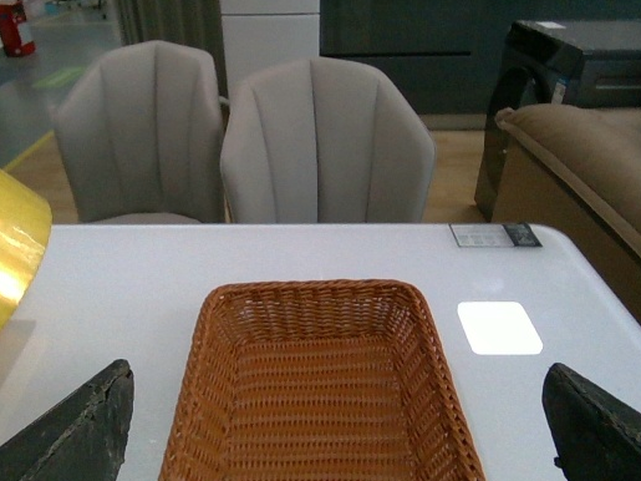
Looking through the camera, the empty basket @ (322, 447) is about 450 millimeters away.
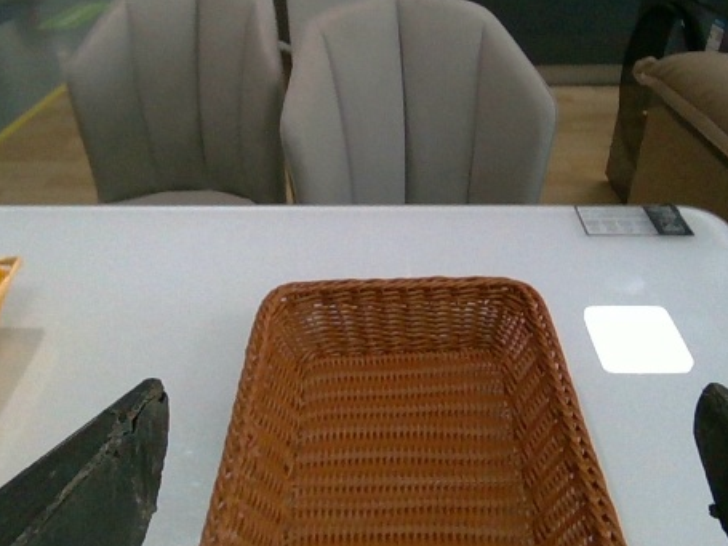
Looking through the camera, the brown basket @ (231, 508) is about 395 millimeters away.
